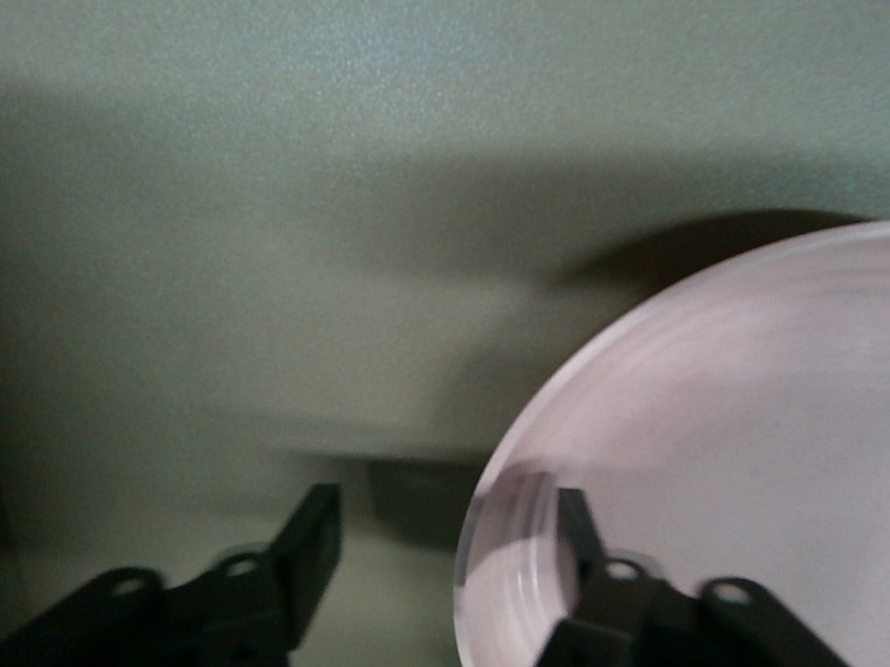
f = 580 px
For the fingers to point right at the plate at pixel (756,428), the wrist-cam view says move up.
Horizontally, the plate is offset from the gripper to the right.
